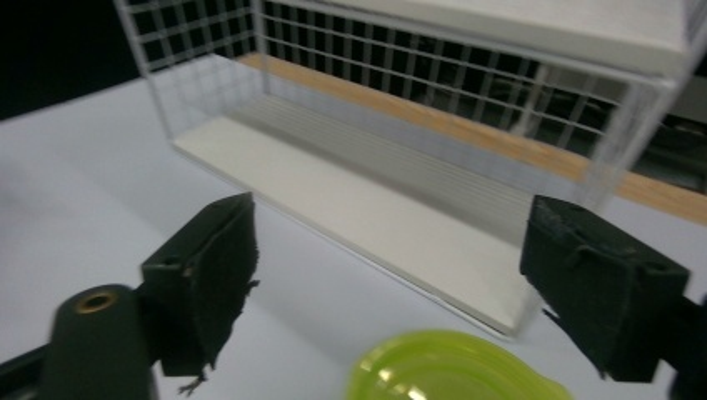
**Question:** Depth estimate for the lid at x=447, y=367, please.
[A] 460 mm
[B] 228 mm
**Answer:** [B] 228 mm

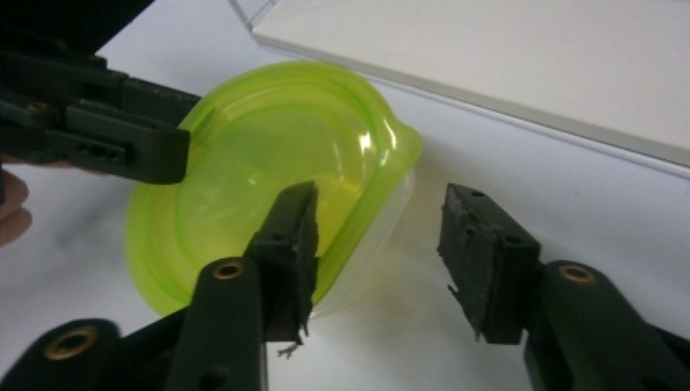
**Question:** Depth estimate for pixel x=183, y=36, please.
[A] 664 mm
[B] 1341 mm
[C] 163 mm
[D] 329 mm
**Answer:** [D] 329 mm

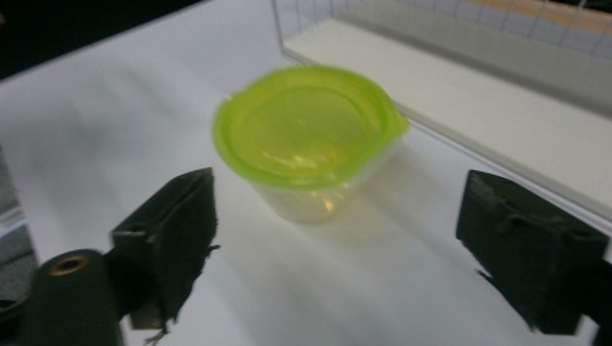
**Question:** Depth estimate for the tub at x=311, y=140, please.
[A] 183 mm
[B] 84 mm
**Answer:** [A] 183 mm

